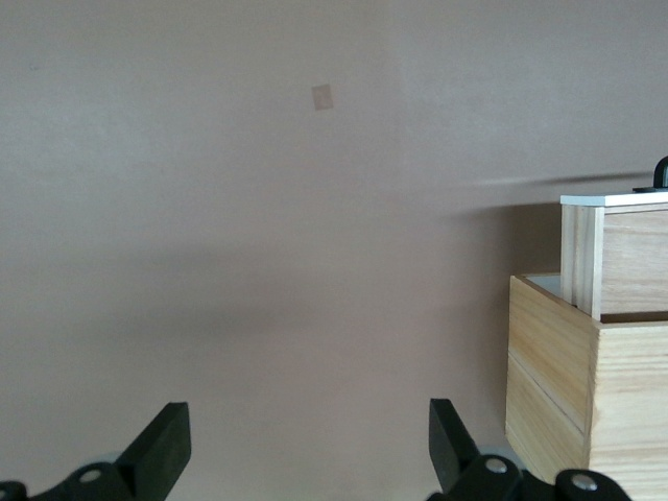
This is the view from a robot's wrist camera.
Input: What left-right shift would put the TCP in line with the box near (583, 387)?
Output: Right: 24.7 cm
Input: How much more forward travel do the fingers need to be level with the box near (583, 387)?
Output: Approx. 21.5 cm
